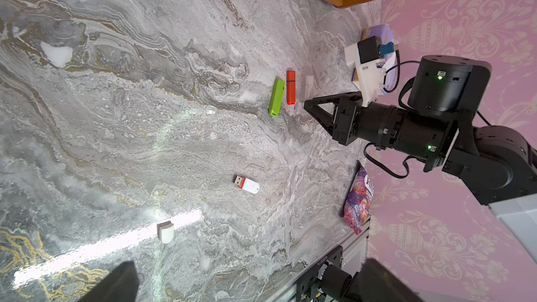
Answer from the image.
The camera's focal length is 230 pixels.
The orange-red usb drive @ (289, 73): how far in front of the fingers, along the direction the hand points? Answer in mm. About 345 mm
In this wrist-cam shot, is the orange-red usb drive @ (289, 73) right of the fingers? Yes
